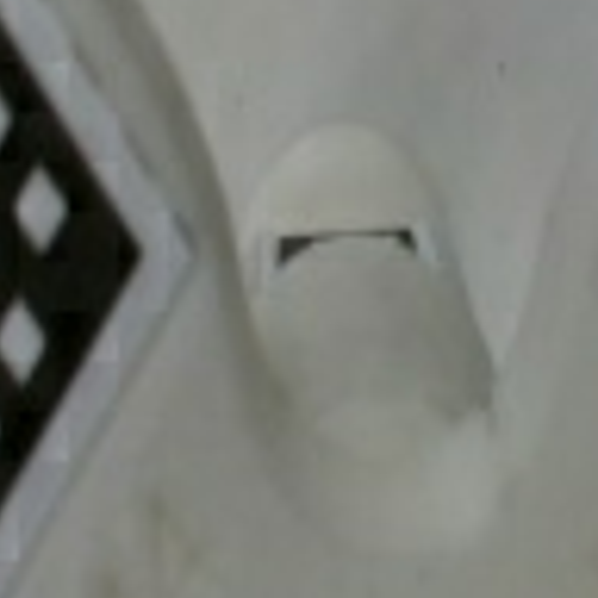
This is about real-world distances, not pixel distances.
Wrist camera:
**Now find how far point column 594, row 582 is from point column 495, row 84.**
roughly 4.4 inches

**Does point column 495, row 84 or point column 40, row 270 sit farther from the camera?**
point column 495, row 84

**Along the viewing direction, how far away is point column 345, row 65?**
roughly 7.0 inches

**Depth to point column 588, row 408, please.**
roughly 2.8 inches

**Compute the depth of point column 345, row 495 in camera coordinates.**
roughly 2.9 inches

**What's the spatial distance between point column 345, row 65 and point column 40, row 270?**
roughly 4.5 inches

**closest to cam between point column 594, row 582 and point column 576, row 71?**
point column 594, row 582

